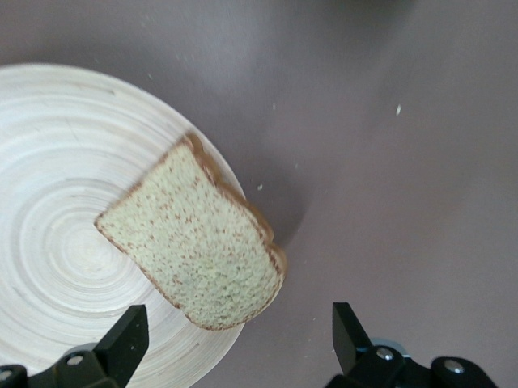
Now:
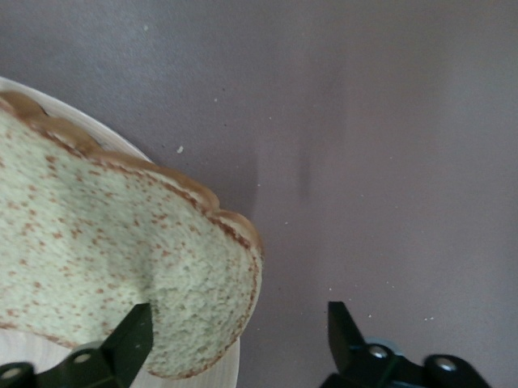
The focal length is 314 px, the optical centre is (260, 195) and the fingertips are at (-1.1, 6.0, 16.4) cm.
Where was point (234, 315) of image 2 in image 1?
[252, 306]
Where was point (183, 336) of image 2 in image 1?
[216, 304]
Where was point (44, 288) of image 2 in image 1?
[154, 241]
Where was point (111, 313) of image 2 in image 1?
[182, 271]
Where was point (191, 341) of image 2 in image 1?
[219, 309]
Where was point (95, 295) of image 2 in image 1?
[179, 257]
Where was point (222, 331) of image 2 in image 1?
[240, 312]
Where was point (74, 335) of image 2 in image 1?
[155, 273]
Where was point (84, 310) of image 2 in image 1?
[168, 263]
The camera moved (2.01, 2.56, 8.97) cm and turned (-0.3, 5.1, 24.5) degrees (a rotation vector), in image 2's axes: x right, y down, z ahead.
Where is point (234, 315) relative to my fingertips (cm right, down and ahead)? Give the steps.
Same point in image 1: (252, 306)
Lens distortion: small
Without the rotation = (252, 306) rotated by (0.3, -5.1, -24.5) degrees = (271, 303)
Shift in x = 271 − 234 = 37 px
Pixels from centre = 271 − 260 = 11 px
Depth = (focal length × move right − pixels from centre × move ahead) / shift = (314 × 2.01 − 11 × 8.97) / 37 = (631.14 − 98.67) / 37 = 532.47 / 37 = 14.4 cm
Right of the camera = (x − centre x) × depth / focal length = (234 − 260) × 14.4 / 314 = -1.2 cm
Down from the camera = (y − centre y) × depth / focal length = (315 − 195) × 14.4 / 314 = 5.5 cm
From the fingertips = (right, down, depth) − fingertips = (-1.2, 5.5, 14.4) − (-1.1, 6.0, 16.4) = (-0.1, -0.5, -2.0) cm
If I closed now, would that point be between the fingertips? yes
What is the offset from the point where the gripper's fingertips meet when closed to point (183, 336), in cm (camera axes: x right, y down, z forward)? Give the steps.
Same point in image 1: (216, 304)
Lens distortion: small
Without the rotation = (216, 304) rotated by (0.3, -5.1, -24.5) degrees = (238, 318)
Shift in x = 238 − 183 = 55 px
Pixels from centre = 238 − 260 = -22 px
Depth = (focal length × move right − pixels from centre × move ahead) / shift = (314 × 2.01 − (-22) × 8.97) / 55 = (631.14 − (-197.34)) / 55 = 828.48 / 55 = 15.1 cm
Right of the camera ≈ -3.8 cm
Down from the camera ≈ 6.9 cm
From the fingertips = (right, down, depth) − fingertips = (-3.8, 6.9, 15.1) − (-1.1, 6.0, 16.4) = (-2.7, 0.9, -1.3) cm
If I closed now, would that point be between the fingertips? maybe
